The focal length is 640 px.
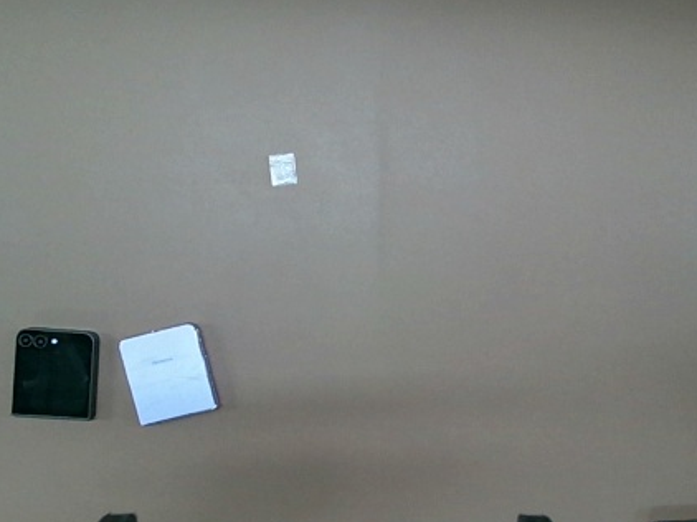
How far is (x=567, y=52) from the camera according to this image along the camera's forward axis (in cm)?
63.1

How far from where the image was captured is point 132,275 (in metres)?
0.617

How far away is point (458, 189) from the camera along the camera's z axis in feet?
2.064

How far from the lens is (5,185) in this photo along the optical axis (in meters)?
0.610

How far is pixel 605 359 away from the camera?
0.640 metres

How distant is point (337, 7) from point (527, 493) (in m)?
0.517

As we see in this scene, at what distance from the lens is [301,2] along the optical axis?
618 millimetres

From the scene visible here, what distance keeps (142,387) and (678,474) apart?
0.551 m

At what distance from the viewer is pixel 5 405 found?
24.17 inches

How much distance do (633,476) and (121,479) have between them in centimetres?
51.8

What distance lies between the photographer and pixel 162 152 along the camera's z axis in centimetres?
61.5

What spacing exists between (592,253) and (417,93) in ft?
0.776

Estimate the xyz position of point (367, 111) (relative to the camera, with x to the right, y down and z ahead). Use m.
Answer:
(0.019, -0.143, 0.623)

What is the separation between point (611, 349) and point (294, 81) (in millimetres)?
413

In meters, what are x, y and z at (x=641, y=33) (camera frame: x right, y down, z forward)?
(0.292, -0.226, 0.633)

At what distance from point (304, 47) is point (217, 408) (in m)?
0.358

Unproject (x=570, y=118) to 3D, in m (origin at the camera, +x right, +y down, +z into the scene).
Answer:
(0.220, -0.141, 0.633)

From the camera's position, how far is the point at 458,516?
63.6 centimetres
